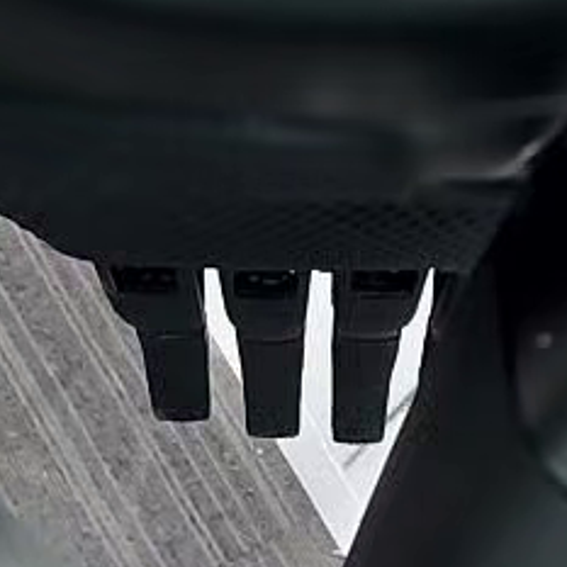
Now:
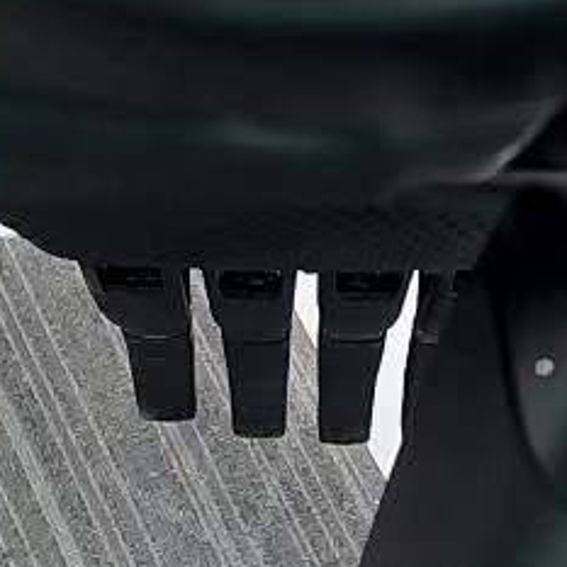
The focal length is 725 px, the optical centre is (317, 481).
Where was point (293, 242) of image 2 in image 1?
on the gripper
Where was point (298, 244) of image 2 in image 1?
on the gripper
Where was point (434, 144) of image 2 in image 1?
on the gripper
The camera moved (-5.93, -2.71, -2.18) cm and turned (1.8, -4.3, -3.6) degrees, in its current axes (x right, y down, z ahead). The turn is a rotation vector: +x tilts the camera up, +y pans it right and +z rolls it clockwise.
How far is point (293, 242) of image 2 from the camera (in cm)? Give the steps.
In image 1: it moves with the camera, so can't triangulate
Depth ≈ 7.6 cm
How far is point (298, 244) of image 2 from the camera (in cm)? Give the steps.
In image 1: it moves with the camera, so can't triangulate
Depth ≈ 7.6 cm
